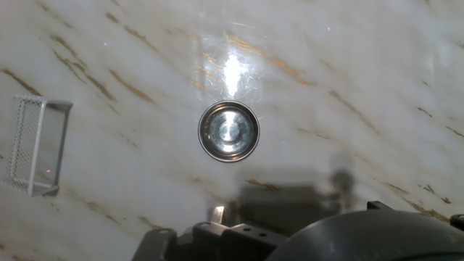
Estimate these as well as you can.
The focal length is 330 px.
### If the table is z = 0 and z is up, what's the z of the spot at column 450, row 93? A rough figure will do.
0 mm

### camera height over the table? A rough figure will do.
427 mm

